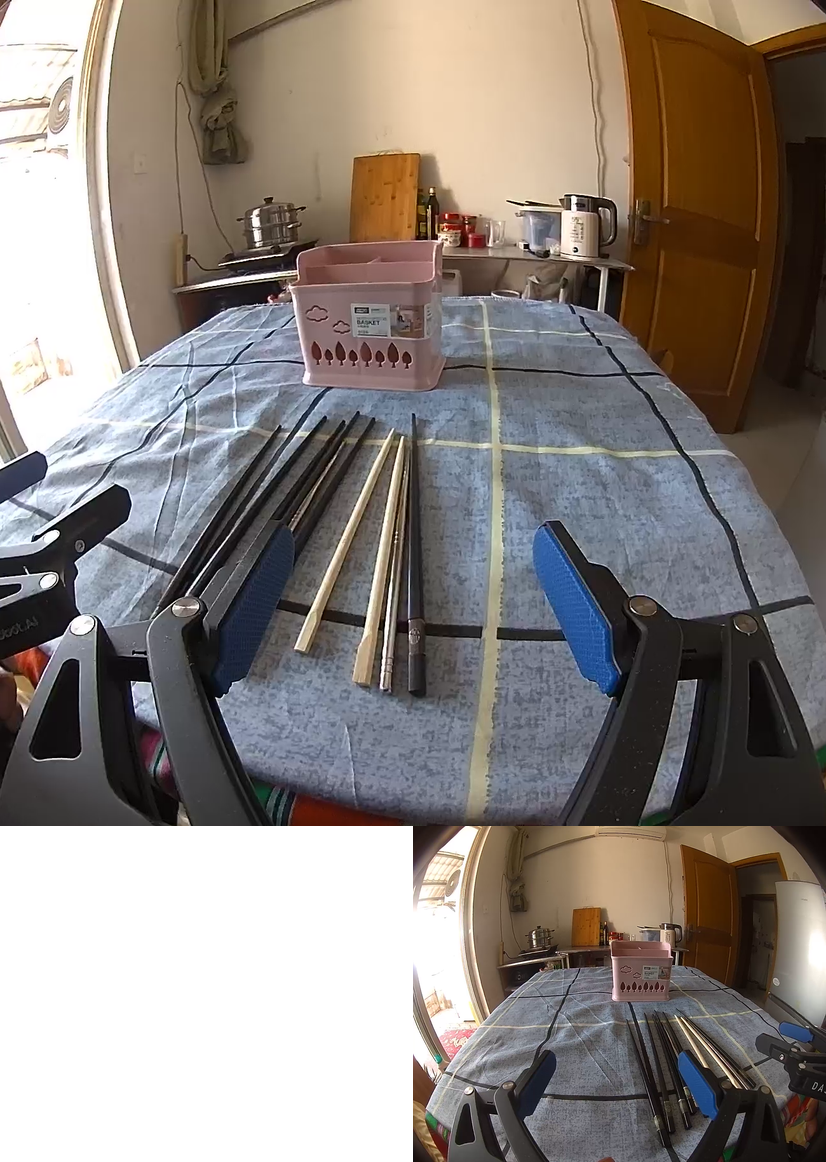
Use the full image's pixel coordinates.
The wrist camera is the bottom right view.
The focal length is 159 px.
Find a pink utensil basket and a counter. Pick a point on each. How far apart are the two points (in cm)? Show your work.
Pink utensil basket: pixel (641, 975), depth: about 36.6 cm
Counter: pixel (581, 950), depth: about 130.0 cm
Gap across the image: about 56.2 cm
Depth gap = 130.0 - 36.6 = 93.4 cm
Total distance = sqrt(gap across the image^2 + depth gap^2) = sqrt(56.2^2 + 93.4^2) = 109.0 cm
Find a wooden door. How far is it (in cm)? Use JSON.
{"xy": [707, 916], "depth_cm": 127.3}
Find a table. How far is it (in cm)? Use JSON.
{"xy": [516, 1033], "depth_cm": 26.7}
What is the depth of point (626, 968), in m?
0.359
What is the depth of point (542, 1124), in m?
0.120
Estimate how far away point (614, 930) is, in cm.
163.8
